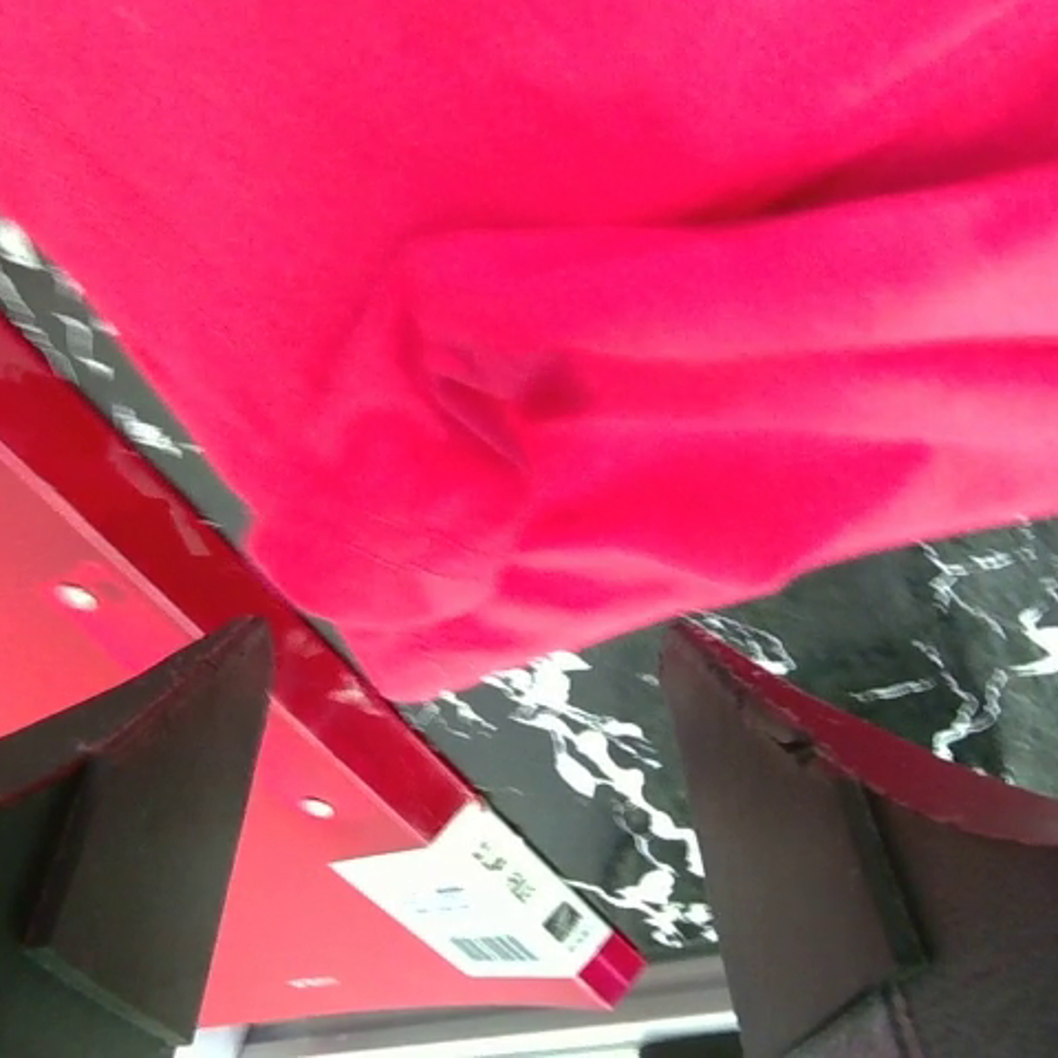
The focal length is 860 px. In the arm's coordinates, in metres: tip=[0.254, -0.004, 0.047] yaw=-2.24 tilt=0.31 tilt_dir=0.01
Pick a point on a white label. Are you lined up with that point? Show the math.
White label: pixel (477, 893)
Spot straight below the gripper: (488, 578)
Gap right in the image ≈ -0.002 m
Gap up in the image ≈ -0.124 m
Image right, in the arm's axes = (cos(yaw), sin(yaw)) = (cos(-2.24), sin(-2.24)) = (-0.620, -0.784)
Image up, in the arm's axes = (-sin(yaw), cos(yaw)) = (0.784, -0.620)
Move = gap right * image right + gap up * image up = -0.002 * (-0.620, -0.784) + (-0.124) * (0.784, -0.620) = (-0.096, 0.078) m
Goal = tip + move = (0.254, -0.004) + (-0.096, 0.078) = (0.158, 0.074) m
Length of the move = sqrt((-0.096)^2 + 0.078^2) = 0.124 m
Lined up (within 0.02 m)? 0.124 >= 0.02, so no
